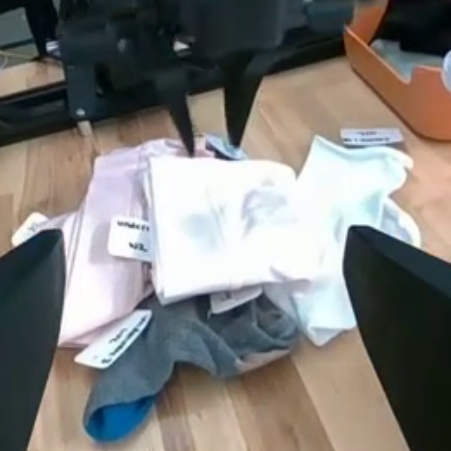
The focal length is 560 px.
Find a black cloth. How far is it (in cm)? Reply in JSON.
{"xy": [432, 19], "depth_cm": 49.7}
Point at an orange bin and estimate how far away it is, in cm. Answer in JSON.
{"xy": [429, 107], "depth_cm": 46.0}
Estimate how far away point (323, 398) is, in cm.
31.9
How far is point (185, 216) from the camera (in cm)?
41.6
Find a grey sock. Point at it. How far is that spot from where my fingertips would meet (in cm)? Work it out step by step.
Where the fingertips would meet: pixel (216, 247), depth: about 10.9 cm
Grey sock: pixel (228, 343), depth: about 34.1 cm
Forward = object depth - fingertip depth = 34.1 - 10.9 = 23.2 cm
Right of the fingertips: about 3.0 cm
Down from the fingertips: about 9.8 cm
Distance = sqrt(forward^2 + right^2 + down^2) = sqrt(23.2^2 + 3.0^2 + 9.8^2) = 25.4 cm
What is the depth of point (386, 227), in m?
0.409
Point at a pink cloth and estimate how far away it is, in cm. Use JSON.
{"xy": [106, 279], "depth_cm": 38.7}
